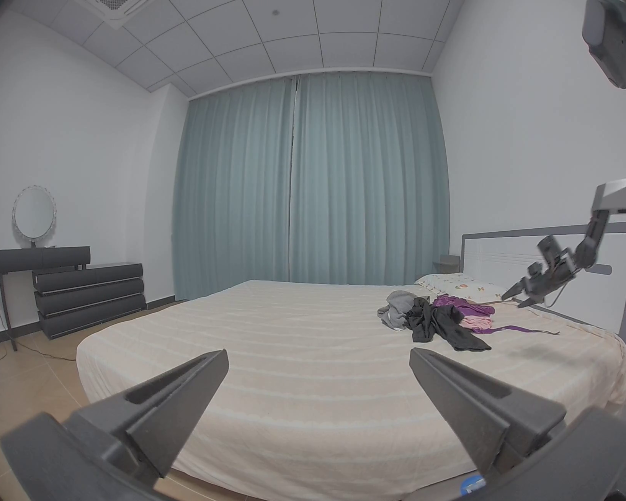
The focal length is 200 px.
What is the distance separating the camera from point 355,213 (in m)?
1.959

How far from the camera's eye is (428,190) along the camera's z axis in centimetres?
185.2

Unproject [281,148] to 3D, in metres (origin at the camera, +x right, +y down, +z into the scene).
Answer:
(-0.356, -1.134, 2.053)

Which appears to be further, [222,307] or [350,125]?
[350,125]

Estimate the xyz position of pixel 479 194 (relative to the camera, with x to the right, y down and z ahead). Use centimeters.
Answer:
(136.3, -47.3, 128.9)

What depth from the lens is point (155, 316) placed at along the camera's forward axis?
73.6 cm

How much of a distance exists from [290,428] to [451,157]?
7.889 ft

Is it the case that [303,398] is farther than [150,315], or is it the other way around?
[150,315]

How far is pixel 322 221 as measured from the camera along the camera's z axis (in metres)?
2.007

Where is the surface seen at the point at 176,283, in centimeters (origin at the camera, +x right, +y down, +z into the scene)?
(-182.6, 42.9, 232.4)

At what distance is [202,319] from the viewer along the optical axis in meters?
0.787

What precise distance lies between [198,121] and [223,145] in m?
0.688

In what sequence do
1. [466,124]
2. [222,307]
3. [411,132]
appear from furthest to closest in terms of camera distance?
[411,132]
[466,124]
[222,307]

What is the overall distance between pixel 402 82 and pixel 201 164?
2683 millimetres

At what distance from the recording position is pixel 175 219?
2.295 meters

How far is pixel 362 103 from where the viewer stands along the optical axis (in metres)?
1.917

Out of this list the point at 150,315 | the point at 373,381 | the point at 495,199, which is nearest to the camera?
the point at 373,381

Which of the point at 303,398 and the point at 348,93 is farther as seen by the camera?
the point at 348,93

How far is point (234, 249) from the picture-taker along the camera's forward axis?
2161 millimetres

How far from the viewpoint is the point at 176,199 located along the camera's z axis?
2289 mm

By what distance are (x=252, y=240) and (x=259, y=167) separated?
820 mm

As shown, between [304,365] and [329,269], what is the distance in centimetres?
153.2

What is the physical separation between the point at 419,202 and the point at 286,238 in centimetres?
143.7
